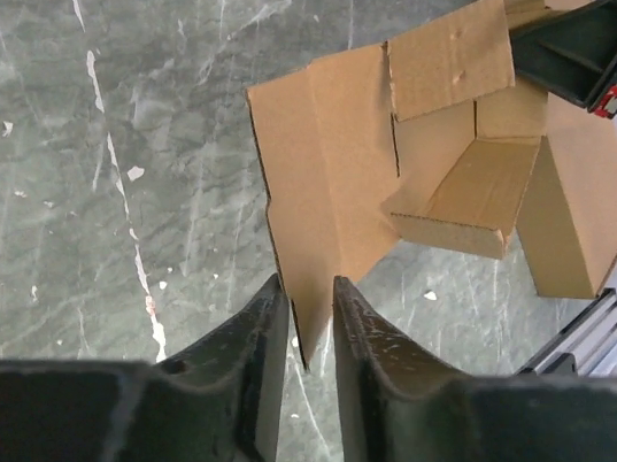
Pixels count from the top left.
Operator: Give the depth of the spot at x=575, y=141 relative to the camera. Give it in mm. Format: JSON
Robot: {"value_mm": 446}
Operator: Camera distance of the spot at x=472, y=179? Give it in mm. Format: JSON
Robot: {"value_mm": 280}
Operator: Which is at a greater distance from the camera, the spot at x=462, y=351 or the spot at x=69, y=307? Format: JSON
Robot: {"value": "spot at x=462, y=351"}
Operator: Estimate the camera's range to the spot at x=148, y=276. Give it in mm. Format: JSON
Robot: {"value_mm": 235}
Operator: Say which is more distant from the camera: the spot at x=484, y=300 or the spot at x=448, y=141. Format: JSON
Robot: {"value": "spot at x=484, y=300"}
